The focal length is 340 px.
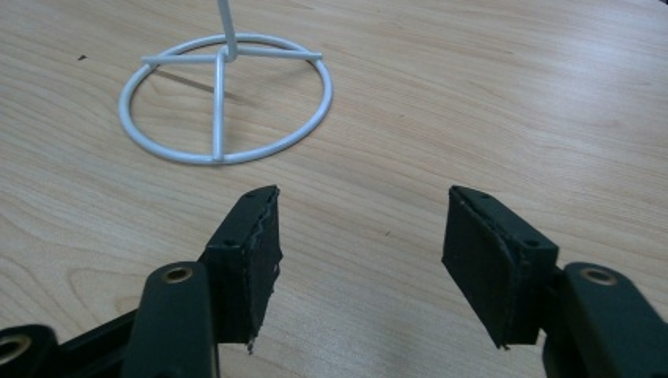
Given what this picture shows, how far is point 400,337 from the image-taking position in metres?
0.135

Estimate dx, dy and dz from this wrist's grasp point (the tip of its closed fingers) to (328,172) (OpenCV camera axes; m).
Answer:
(-0.012, -0.015, 0.075)

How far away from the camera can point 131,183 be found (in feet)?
0.587

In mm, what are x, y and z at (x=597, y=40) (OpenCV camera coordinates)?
(225, -126, 289)

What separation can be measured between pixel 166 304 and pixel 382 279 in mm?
107

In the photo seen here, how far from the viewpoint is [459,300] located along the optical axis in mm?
145

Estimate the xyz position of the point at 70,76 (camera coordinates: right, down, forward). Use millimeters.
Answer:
(-183, -78, 236)

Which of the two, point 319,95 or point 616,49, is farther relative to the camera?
point 616,49

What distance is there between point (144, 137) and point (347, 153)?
11.6 cm

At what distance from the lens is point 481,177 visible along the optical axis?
18.9 centimetres

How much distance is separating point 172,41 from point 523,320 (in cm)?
29.6

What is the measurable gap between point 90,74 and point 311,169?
17.9 cm

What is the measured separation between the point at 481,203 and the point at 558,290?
0.027 metres

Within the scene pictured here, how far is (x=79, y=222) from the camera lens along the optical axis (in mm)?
163

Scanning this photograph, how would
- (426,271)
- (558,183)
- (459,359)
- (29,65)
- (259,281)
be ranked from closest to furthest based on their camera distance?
(259,281) < (459,359) < (426,271) < (558,183) < (29,65)

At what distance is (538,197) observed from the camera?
181mm

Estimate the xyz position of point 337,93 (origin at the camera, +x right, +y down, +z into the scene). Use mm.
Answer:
(3, -64, 232)

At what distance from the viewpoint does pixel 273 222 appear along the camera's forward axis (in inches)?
3.60

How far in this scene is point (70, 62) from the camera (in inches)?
9.74

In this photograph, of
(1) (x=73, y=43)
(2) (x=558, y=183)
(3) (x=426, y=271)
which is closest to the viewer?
(3) (x=426, y=271)

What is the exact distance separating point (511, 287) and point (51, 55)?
32.7 centimetres

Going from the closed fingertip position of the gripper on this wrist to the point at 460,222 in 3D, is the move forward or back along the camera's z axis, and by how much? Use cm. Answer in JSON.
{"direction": "back", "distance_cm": 2.0}

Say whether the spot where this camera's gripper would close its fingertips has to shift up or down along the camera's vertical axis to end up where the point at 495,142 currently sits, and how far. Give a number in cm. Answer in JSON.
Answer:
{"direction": "up", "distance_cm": 3.4}

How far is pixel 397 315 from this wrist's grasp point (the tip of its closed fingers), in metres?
0.056

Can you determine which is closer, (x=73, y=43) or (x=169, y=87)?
(x=169, y=87)

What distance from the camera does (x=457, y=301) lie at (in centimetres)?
14.4

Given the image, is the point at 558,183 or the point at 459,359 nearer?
the point at 459,359
